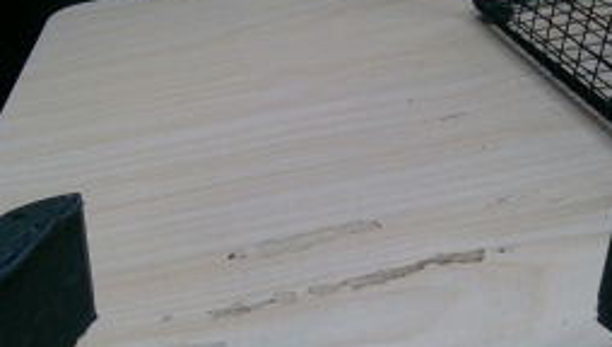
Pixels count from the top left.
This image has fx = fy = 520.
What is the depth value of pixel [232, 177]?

9 inches

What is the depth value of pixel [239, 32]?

15 inches

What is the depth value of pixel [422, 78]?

11 inches

